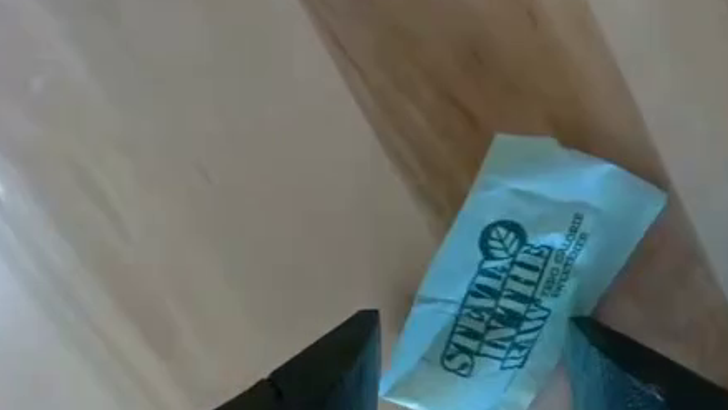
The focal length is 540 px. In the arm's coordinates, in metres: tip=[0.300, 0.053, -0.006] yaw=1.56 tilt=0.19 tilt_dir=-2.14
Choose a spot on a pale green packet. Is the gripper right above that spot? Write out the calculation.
Pale green packet: at (558, 213)
Where the gripper would land: (485, 342)
Offset right in the image: about 0.013 m
Offset up in the image: about 0.026 m
Image right, in the arm's axes = (cos(yaw), sin(yaw)) = (cos(1.56), sin(1.56)) = (0.011, 1.000)
Image up, in the arm's axes = (-sin(yaw), cos(yaw)) = (-1.000, 0.011)
Move = offset right * image right + offset up * image up = 0.013 * (0.011, 1.000) + 0.026 * (-1.000, 0.011) = (-0.026, 0.013) m
Target = tip + move = (0.300, 0.053) + (-0.026, 0.013) = (0.274, 0.066) m
Length of the move = sqrt((-0.026)^2 + 0.013^2) = 0.029 m
Lined up (within 0.02 m)? 0.029 >= 0.02, so no
